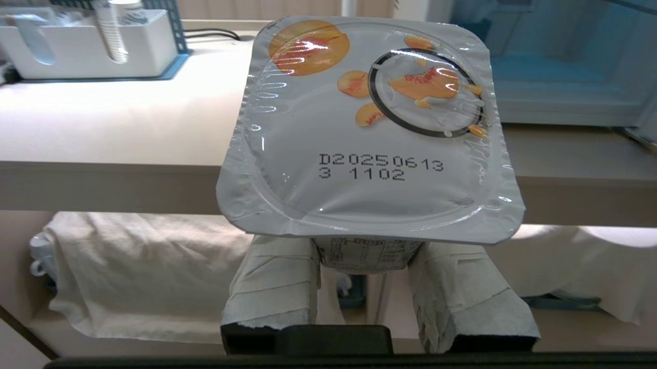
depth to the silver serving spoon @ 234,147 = Not in the image
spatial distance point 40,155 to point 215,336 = 0.520 m
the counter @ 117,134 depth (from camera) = 0.515 m
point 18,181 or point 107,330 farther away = Point 107,330
